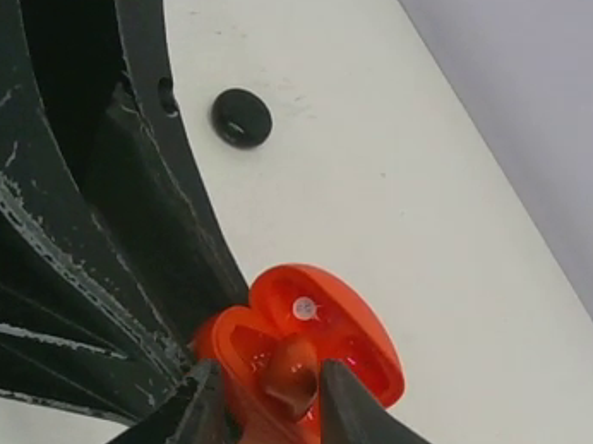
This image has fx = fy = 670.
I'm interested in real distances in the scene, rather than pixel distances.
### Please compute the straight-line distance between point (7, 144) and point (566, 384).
0.59 meters

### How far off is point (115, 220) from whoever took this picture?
0.17 meters

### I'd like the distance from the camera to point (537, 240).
0.69 meters

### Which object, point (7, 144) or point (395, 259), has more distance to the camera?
point (395, 259)

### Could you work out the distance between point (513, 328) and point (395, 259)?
0.14 meters

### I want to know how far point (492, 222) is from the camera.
0.66 meters

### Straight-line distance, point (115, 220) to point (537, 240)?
0.60 meters

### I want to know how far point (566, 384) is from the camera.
0.60 meters

